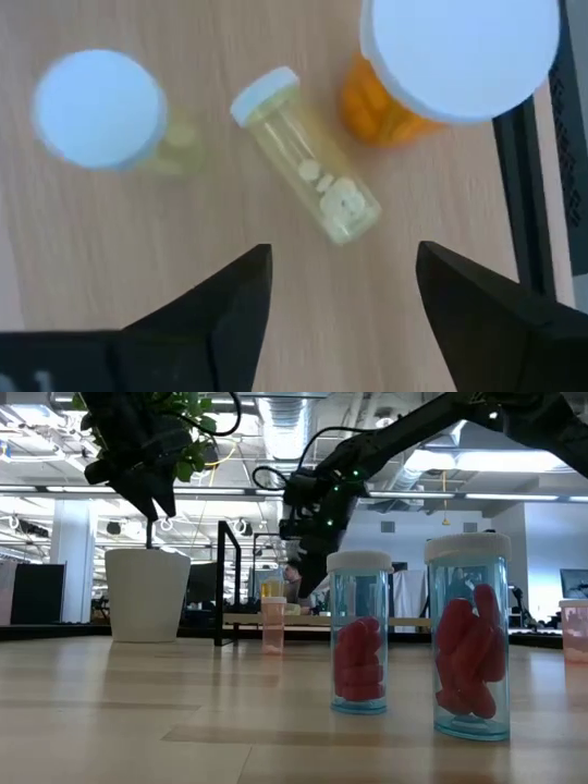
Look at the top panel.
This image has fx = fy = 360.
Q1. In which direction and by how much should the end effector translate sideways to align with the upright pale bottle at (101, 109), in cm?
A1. 5.6 left

